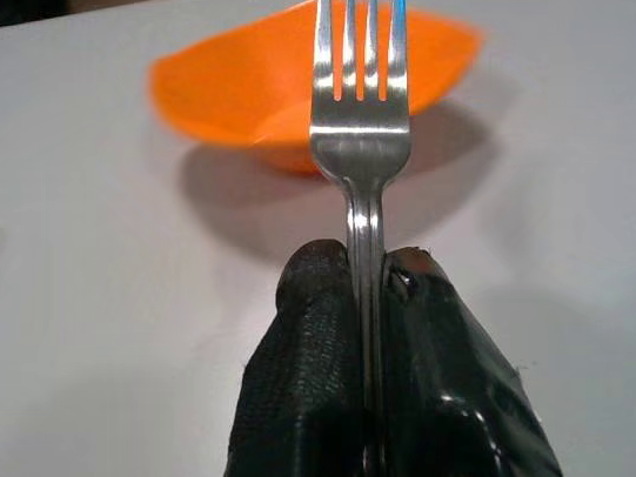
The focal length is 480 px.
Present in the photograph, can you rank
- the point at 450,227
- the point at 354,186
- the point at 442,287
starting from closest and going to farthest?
the point at 442,287
the point at 354,186
the point at 450,227

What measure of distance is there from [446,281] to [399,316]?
1.2cm

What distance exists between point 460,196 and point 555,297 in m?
0.073

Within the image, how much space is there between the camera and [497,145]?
0.892ft

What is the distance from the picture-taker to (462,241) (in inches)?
8.85

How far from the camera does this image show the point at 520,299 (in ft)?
0.649

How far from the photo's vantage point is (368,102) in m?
0.116

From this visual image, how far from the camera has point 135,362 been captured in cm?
20.5

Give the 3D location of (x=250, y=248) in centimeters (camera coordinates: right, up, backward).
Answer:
(-3.4, -0.5, -24.4)

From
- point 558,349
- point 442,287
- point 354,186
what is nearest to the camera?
point 442,287

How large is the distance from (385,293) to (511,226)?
0.166 metres

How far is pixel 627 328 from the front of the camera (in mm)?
181

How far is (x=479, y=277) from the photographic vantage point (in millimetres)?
208

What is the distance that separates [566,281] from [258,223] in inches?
5.91

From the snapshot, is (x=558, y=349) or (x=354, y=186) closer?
(x=354, y=186)

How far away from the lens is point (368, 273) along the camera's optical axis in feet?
0.301

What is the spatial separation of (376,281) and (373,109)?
0.047 m

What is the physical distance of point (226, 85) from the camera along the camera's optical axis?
0.304 m

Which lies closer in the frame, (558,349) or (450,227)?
(558,349)

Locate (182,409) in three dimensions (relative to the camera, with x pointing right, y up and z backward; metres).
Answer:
(-0.052, -0.066, -0.186)

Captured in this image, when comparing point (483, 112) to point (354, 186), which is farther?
point (483, 112)

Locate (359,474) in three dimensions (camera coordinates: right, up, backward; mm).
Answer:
(6, -32, -65)

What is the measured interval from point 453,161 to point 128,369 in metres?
0.196
